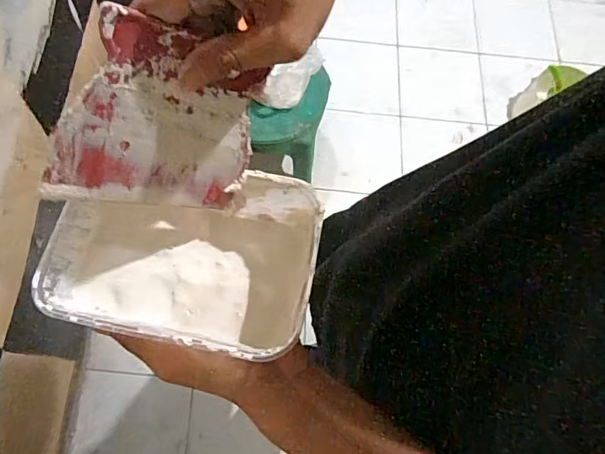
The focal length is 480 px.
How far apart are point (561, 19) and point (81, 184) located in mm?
2205

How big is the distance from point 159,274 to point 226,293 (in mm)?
50

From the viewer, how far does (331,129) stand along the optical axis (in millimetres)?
1588

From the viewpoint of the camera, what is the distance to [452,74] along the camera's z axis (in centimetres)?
174.2

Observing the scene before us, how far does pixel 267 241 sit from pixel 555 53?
6.931 feet

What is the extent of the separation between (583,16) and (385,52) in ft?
2.835

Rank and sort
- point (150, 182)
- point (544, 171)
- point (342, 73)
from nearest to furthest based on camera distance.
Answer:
point (150, 182) → point (544, 171) → point (342, 73)

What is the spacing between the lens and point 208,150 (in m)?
0.292

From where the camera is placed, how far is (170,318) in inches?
12.51

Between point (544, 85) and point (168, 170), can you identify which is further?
point (544, 85)

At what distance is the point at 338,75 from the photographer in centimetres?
164.5

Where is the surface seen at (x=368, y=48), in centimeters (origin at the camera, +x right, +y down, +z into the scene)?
(22.2, -62.9, 168.0)

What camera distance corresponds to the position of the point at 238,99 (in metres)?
0.282

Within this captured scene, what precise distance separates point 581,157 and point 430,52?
1.508 metres

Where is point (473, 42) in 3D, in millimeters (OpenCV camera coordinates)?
(688, -767, 2034)

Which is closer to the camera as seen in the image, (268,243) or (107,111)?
(107,111)

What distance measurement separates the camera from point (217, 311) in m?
0.320

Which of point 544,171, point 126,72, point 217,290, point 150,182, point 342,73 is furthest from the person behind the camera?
point 342,73

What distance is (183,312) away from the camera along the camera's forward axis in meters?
0.320

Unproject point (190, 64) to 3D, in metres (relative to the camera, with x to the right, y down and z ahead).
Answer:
(-0.060, -0.086, 0.242)

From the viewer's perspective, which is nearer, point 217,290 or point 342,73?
point 217,290

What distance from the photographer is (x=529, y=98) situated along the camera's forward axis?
168.2 cm

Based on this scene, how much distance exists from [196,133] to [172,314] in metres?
0.125
